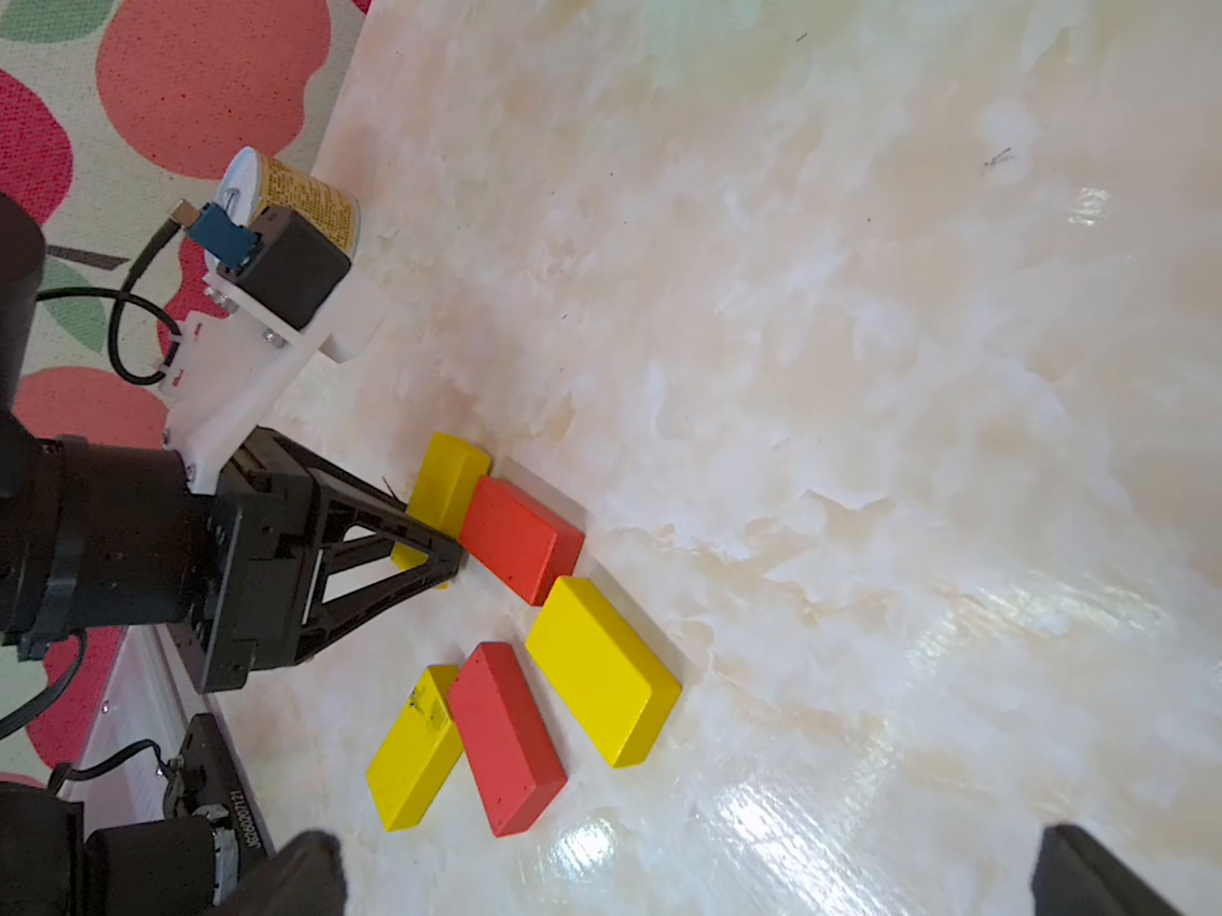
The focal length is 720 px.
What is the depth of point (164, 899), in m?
0.372
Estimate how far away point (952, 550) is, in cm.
19.5
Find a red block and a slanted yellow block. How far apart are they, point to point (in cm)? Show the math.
Red block: pixel (519, 776), depth ~ 26.6 cm
Slanted yellow block: pixel (455, 462), depth ~ 33.3 cm
Gap across the image ~ 11.6 cm
Depth gap = 33.3 - 26.6 = 6.7 cm
Distance = sqrt(gap across the image**2 + depth gap**2) = sqrt(11.6**2 + 6.7**2) = 13.4 cm
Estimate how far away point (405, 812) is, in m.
0.314
